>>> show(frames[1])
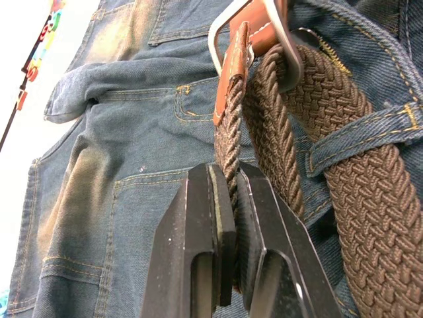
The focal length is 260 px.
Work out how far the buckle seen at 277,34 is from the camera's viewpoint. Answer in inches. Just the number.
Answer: 3.9
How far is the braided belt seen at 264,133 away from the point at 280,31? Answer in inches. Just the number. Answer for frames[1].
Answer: 1.5
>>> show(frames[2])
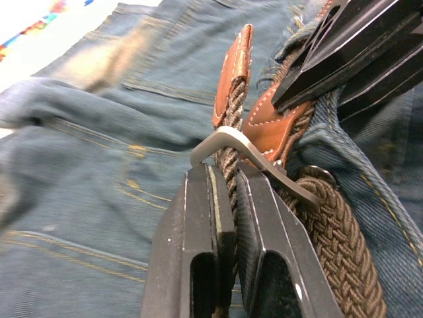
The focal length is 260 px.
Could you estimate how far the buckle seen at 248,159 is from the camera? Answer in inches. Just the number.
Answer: 3.5
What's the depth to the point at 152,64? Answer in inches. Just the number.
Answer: 10.4
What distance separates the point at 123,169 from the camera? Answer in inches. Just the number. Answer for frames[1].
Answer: 9.4
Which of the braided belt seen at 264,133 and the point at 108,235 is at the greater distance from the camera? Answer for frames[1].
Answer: point at 108,235
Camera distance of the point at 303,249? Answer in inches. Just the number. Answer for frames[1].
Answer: 2.4
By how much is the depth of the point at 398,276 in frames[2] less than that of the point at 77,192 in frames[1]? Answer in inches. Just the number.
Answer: 6.0
